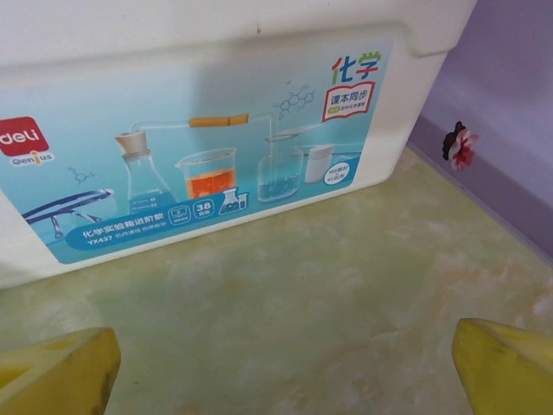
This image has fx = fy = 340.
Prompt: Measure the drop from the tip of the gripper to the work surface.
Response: 3 inches

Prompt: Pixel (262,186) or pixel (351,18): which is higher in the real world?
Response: pixel (351,18)

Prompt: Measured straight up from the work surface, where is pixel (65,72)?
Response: 5 inches

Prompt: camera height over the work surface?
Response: 7 inches

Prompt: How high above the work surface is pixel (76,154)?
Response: 3 inches

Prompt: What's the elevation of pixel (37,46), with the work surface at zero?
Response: 5 inches

